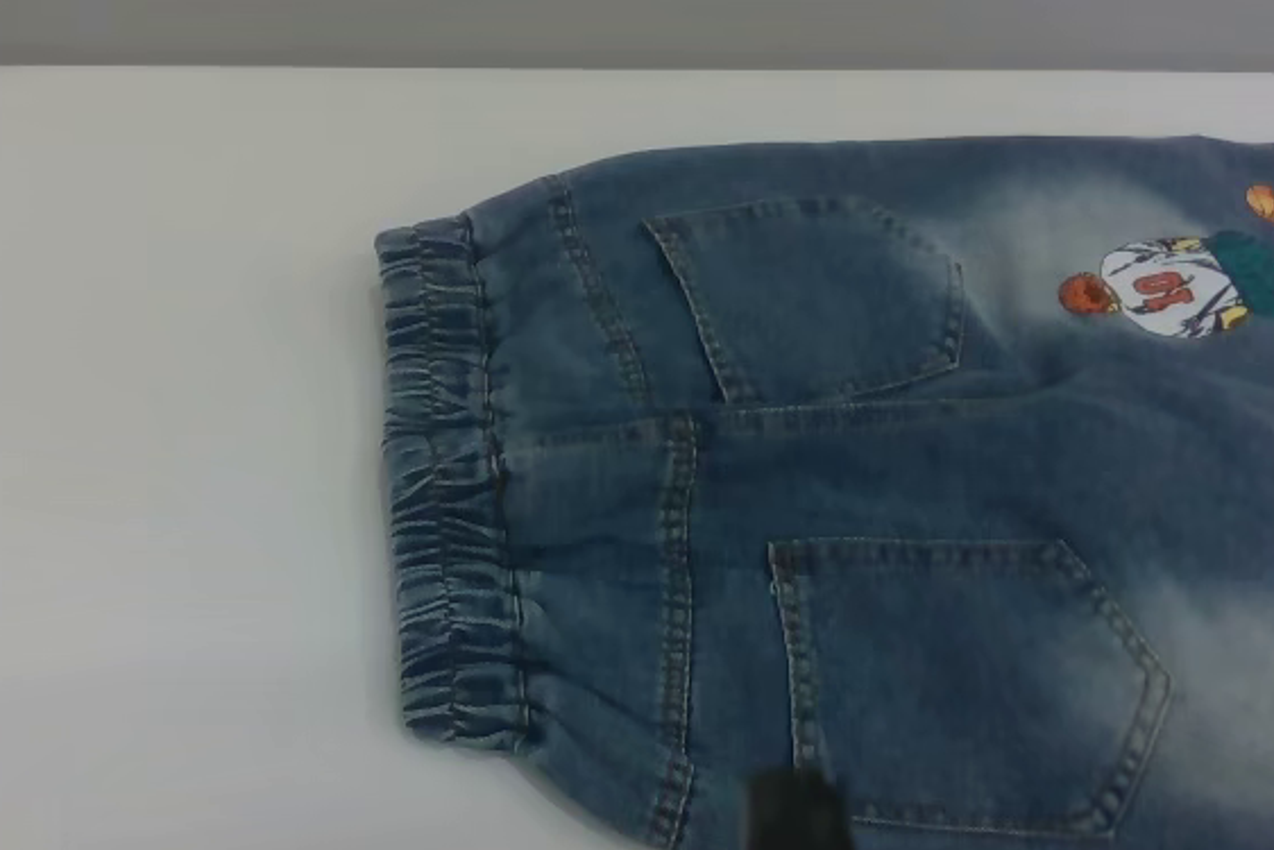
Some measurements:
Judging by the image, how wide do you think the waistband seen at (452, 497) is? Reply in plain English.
I'd put it at 4.1 centimeters.
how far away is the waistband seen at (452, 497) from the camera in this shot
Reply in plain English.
Roughly 52.2 centimeters.
